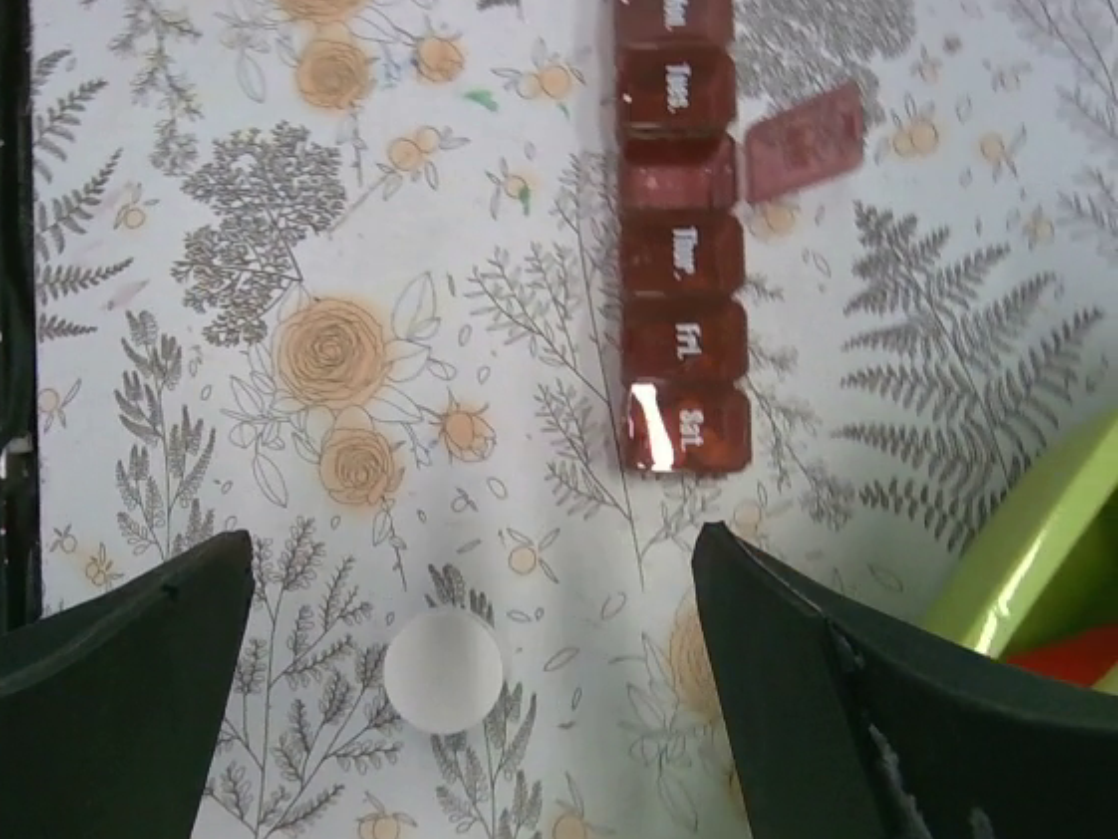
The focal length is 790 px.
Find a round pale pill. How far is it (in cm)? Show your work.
Position in the image: (443, 668)
Edges: (444, 608), (444, 734)
Apparent size = 734 - 608 = 126 px
True size: about 3.9 cm
Distance = focal length * true size / apparent size = 790 * 3.9 / 126 = 24.5 cm
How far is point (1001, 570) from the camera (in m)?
0.186
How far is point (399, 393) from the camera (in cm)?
27.2
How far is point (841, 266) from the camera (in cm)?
27.1
